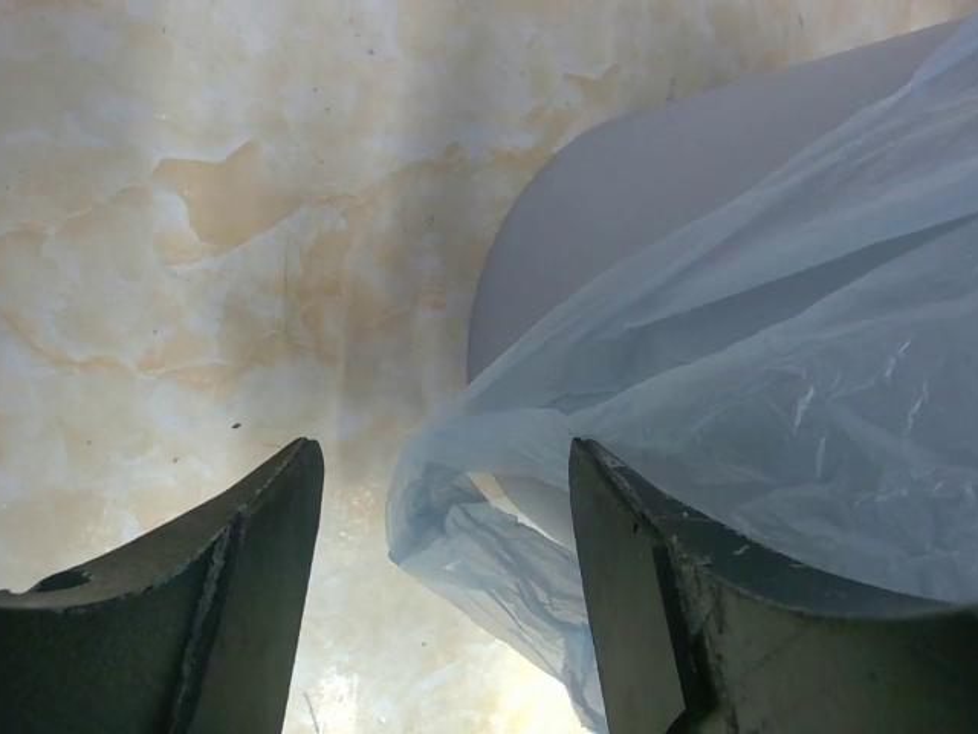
The forward distance from the fingertips along the approach axis to the trash bag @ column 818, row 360 is 7 millimeters.
Aligning the TCP with the trash bag requires a shift to the right.
